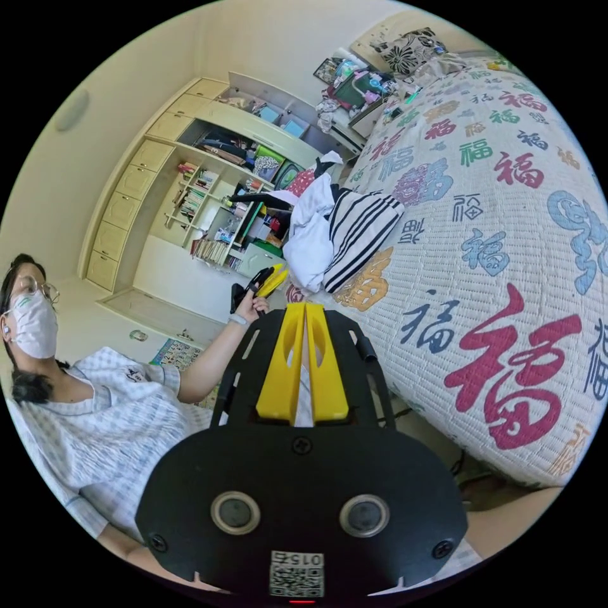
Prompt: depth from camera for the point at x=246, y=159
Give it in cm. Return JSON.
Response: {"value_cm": 179}

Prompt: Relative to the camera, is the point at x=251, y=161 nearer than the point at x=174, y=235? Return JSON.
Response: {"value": true}

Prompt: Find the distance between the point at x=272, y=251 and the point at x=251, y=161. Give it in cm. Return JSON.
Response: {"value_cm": 129}

